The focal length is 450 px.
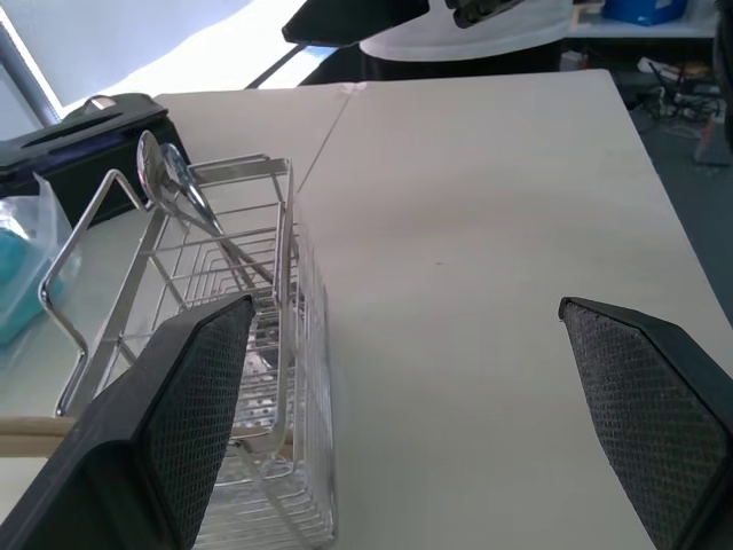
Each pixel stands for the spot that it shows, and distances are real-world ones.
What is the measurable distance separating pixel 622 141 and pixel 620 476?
0.54 meters

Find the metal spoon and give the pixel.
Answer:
(160, 172)

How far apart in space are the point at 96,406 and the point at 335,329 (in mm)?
295

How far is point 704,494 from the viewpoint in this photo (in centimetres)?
6.0

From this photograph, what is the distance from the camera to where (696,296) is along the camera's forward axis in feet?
1.11

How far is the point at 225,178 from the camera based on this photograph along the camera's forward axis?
0.28 meters

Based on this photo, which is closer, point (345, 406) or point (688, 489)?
point (688, 489)

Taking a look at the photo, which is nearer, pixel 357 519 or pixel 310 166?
pixel 357 519

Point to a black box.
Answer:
(80, 127)

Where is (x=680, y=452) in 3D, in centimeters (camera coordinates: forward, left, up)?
(6.4, -4.5, -2.5)

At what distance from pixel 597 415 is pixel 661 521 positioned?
0.074 ft

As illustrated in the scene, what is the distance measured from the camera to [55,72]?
85.9 cm

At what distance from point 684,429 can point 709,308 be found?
33.3 centimetres

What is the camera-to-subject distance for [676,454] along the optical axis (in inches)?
2.56

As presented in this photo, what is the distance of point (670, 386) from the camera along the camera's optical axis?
66 millimetres

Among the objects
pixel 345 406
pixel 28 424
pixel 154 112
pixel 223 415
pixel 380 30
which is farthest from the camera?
pixel 154 112

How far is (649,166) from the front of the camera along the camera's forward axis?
47.5cm

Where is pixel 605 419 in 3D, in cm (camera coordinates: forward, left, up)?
(8.5, -4.5, -2.7)

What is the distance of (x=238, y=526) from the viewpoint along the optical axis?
20.4cm
